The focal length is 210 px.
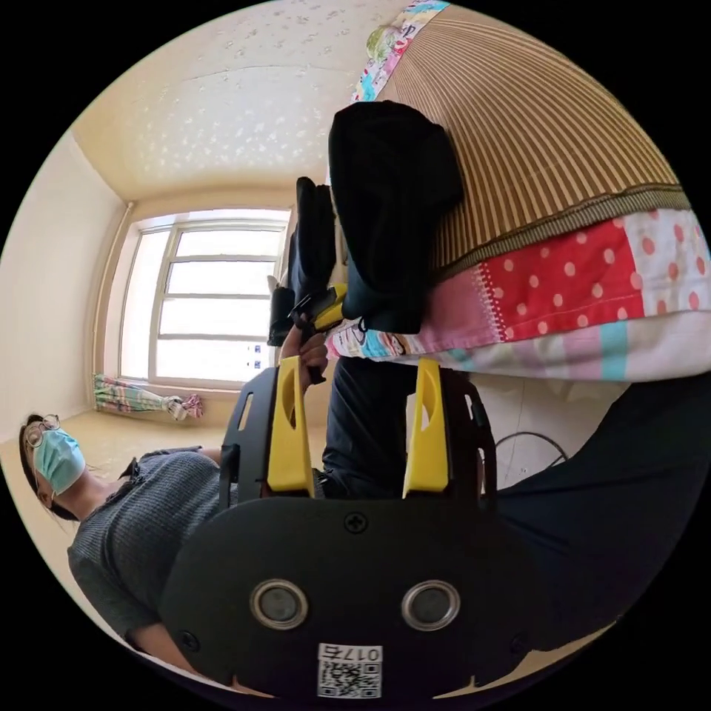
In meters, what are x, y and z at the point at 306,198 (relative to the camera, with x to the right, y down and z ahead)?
(-0.163, -0.559, 0.563)

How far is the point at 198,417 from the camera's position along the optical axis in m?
2.069

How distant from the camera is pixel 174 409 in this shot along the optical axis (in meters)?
1.871

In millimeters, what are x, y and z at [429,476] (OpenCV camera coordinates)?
(25, 38, 61)

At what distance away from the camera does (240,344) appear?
2.357 m

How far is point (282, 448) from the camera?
0.229 feet

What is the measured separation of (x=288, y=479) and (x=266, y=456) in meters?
0.013

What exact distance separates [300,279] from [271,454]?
0.704 meters

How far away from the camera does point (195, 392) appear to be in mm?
2071

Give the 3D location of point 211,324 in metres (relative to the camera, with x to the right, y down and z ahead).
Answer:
(-1.797, -0.504, 2.223)

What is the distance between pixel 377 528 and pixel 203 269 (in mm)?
3147

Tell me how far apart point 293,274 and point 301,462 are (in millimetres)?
869

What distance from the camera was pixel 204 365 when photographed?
7.257 ft

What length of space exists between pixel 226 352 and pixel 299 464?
274.4 cm

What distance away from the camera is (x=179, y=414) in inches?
75.16

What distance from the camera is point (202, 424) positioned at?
2112mm

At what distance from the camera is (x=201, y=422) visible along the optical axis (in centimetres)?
210.6

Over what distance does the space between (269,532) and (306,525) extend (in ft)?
0.034
